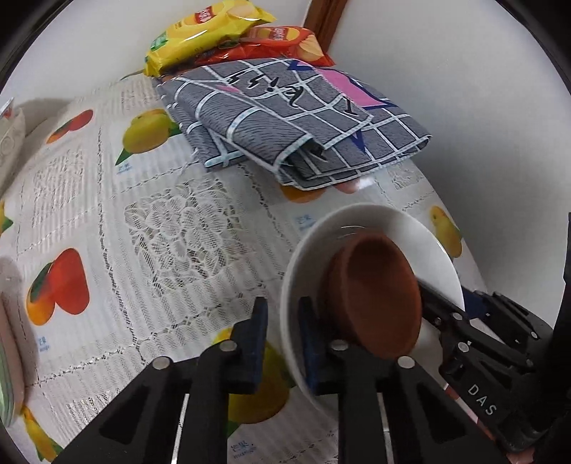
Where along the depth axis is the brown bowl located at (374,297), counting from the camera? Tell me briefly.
I'd estimate 4.6 inches.

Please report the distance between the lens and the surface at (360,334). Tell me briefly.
Roughly 3.4 inches.

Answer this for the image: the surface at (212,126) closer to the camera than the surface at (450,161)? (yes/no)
Yes

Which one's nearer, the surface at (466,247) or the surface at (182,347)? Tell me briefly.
The surface at (182,347) is nearer the lens.

